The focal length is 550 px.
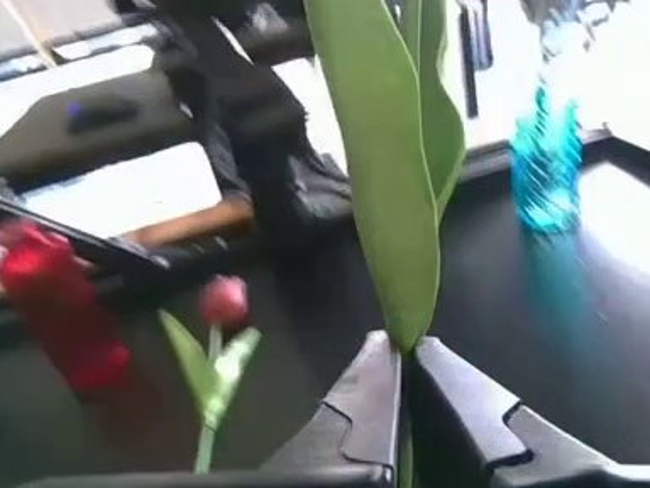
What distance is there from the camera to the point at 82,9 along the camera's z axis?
105.15 inches

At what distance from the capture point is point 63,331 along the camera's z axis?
41.4cm

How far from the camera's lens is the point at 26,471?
0.378m

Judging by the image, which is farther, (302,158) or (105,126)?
(105,126)

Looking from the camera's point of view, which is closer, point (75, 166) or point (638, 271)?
point (638, 271)

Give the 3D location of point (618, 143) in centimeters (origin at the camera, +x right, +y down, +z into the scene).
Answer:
(31.3, -10.8, 56.8)

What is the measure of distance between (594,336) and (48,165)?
2.669 feet

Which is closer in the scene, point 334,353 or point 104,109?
point 334,353

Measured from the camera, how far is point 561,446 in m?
0.062

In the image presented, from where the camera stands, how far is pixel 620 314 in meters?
0.365

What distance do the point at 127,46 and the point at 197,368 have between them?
9.037 feet

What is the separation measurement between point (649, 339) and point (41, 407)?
0.444 m

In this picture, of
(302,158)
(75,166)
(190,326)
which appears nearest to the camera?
(190,326)

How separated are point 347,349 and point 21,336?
13.18 inches

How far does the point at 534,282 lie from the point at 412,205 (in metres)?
0.356

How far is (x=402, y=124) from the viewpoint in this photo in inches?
3.77

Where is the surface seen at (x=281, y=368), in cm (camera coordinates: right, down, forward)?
(-3.1, 9.2, 40.5)

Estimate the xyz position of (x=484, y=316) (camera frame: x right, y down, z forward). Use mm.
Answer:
(119, 53, 398)

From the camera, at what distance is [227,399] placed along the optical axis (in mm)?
387

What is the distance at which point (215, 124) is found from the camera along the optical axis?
0.496 metres

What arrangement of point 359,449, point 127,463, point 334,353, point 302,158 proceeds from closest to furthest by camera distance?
point 359,449
point 127,463
point 334,353
point 302,158

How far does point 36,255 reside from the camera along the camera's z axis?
0.399 metres

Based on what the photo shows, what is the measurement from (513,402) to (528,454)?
0.049 ft
